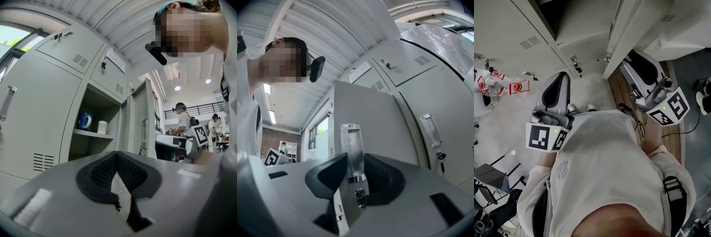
[request] For this image, determine the depth of the spot at column 378, row 116. I need it in feet. Leave out the unit.
[reply] 0.5
[request] Can you tell how far the spot at column 320, row 95 is from the camera in feet? Leave out the unit.
[reply] 6.8
[request] Straight-line distance, the spot at column 320, row 96 to the spot at column 298, row 130 in feet? Leave out the unit.
[reply] 10.7
[request] How big is the depth gap between the spot at column 320, row 96 and the spot at column 362, row 75 in feet? Leave out the unit.
[reply] 5.3
[request] Is the spot at column 380, row 108 more distant from the camera than 1.4 feet?
[reply] Nope
[request] Give me the range from the camera to the spot at column 325, row 87. I need it in feet. Leave out the unit.
[reply] 6.1
[request] How far does the spot at column 362, row 75 sit from the spot at column 320, row 95 in feet? Leave out the unit.
[reply] 6.7
[request] Where along the depth axis is the spot at column 298, row 130, counting from the camera in feet? Leave out the unit.
[reply] 12.0
